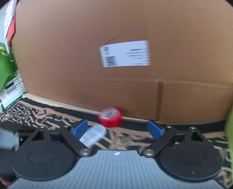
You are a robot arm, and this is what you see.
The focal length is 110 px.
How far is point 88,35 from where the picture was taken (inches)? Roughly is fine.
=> ~6in
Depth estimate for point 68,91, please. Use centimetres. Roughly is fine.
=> ~26cm
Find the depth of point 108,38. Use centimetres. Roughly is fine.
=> ~15cm
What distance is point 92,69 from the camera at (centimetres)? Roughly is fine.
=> ~19cm
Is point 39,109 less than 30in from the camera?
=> yes
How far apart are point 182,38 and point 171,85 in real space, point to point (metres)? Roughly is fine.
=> ~0.07m
